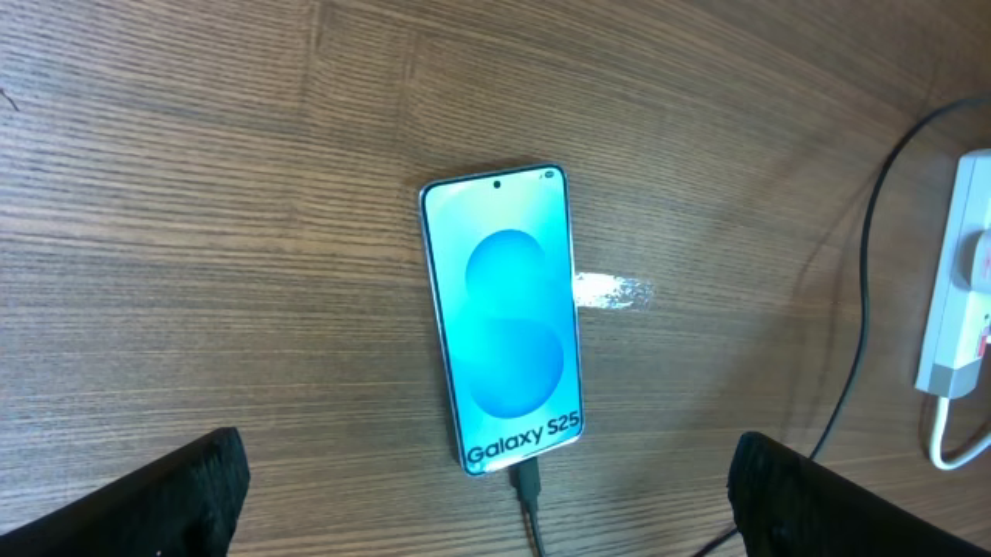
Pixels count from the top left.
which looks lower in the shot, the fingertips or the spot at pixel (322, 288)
The fingertips.
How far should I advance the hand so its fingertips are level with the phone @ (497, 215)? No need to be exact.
~14 centimetres.
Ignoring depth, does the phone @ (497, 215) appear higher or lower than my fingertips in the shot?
Higher.
